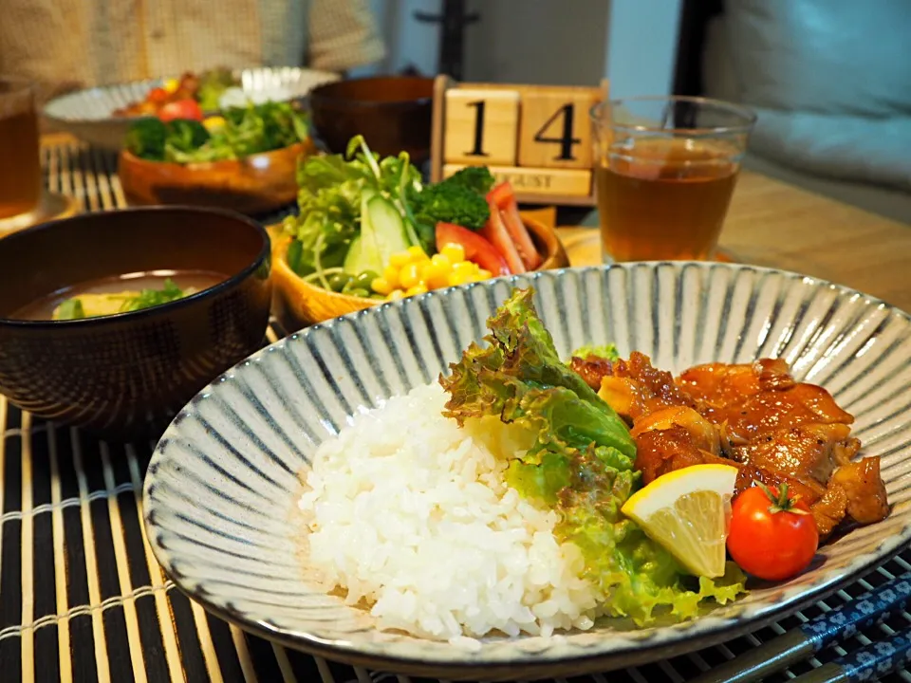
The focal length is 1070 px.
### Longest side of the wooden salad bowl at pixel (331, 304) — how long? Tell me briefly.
Approximately 0.14 meters.

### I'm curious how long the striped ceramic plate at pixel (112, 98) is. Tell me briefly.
Probably 0.22 meters.

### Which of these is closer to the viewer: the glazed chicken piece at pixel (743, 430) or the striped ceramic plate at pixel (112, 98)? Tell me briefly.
The glazed chicken piece, I think.

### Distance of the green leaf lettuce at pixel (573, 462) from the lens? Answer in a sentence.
The green leaf lettuce at pixel (573, 462) sits about 0.38 meters away.

